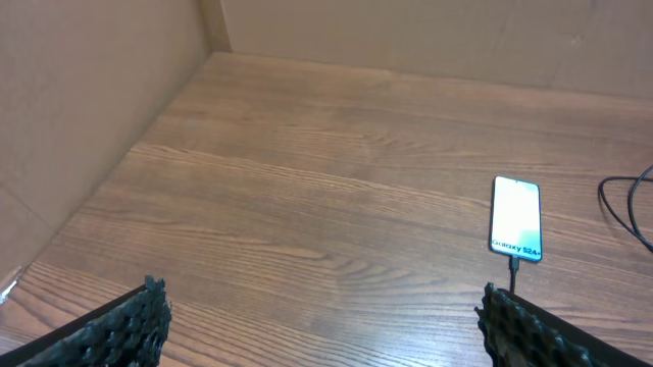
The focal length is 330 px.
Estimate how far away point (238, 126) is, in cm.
71.8
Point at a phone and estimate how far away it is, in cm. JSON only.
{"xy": [515, 234], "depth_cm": 53.2}
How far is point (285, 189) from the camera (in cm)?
60.6
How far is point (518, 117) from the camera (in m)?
0.71
